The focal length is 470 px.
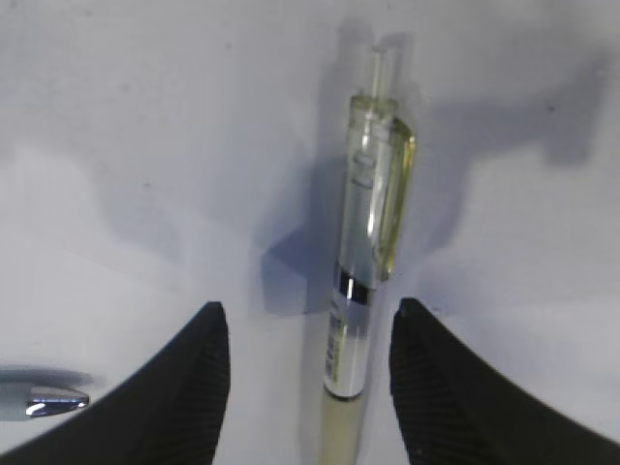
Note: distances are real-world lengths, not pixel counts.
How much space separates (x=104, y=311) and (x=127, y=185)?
0.135 feet

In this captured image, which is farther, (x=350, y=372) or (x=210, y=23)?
(x=350, y=372)

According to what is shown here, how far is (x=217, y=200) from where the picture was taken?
0.122m

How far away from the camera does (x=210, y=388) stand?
0.100 metres

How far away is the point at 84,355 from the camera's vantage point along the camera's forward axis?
0.476 ft

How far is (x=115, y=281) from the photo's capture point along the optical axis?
133 millimetres

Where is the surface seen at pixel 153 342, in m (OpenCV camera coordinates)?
(-0.047, 0.038, 0.142)

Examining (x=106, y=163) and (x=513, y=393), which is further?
(x=106, y=163)

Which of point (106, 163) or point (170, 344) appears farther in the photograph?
point (106, 163)

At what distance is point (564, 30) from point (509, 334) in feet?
0.268

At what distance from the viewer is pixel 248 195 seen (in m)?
0.121

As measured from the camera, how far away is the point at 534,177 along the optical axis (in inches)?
4.64

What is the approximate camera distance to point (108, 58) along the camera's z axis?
10.8 centimetres

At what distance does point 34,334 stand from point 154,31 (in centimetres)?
9.7

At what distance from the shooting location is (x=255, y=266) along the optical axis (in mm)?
130

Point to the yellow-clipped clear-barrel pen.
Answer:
(363, 263)

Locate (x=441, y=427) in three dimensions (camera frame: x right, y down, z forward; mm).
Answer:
(22, 37, 83)

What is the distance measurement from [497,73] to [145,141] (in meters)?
0.084
